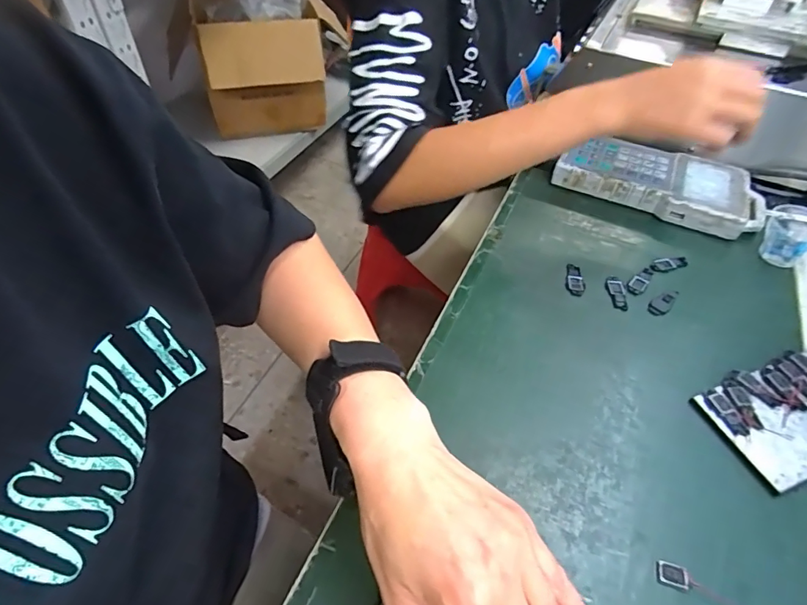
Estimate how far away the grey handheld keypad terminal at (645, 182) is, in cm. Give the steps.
Endpoints: (561, 155), (766, 215)
True size ≈ 24.8 cm
Size in the image = sqrt((766 - 561)^2 + (215 - 155)^2) = 214 px
Focal length ≈ 480 px
Distance = focal length * true size / size in the image = 480 * 24.8 / 214 = 55.6 cm
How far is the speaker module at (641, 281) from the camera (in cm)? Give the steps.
Endpoints: (651, 270), (629, 293)
True size ≈ 3.1 cm
Size in the image = sqrt((651 - 629)^2 + (293 - 270)^2) = 32 px
Distance = focal length * true size / size in the image = 480 * 3.1 / 32 = 46.5 cm
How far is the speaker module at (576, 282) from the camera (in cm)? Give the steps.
Endpoints: (576, 265), (574, 296)
True size ≈ 3.0 cm
Size in the image = sqrt((576 - 574)^2 + (296 - 265)^2) = 31 px
Distance = focal length * true size / size in the image = 480 * 3.0 / 31 = 46.5 cm
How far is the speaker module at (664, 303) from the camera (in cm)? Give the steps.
Endpoints: (647, 311), (678, 294)
True size ≈ 3.3 cm
Size in the image = sqrt((678 - 647)^2 + (311 - 294)^2) = 35 px
Distance = focal length * true size / size in the image = 480 * 3.3 / 35 = 45.3 cm
